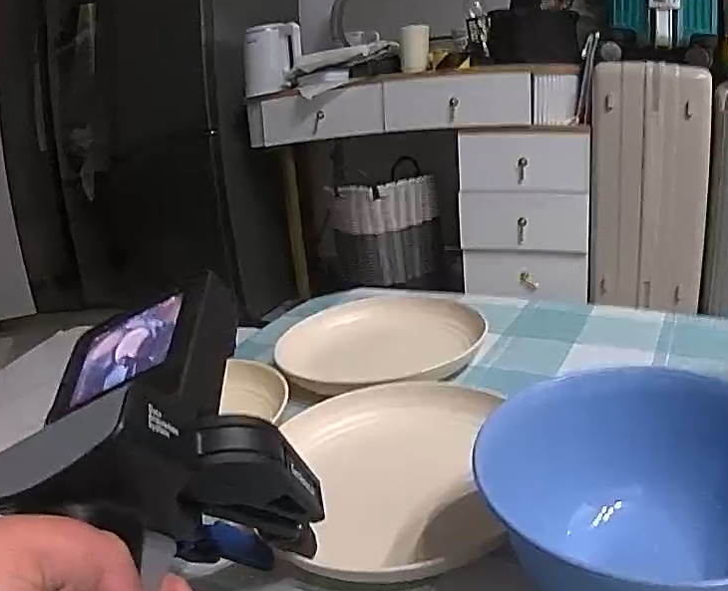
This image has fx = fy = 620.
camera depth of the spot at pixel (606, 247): 1.47 m
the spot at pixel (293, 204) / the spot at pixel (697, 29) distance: 1.24 m
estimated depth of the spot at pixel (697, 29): 1.25 m
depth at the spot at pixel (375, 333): 0.61 m
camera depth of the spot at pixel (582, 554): 0.28 m
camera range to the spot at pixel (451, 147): 2.05 m
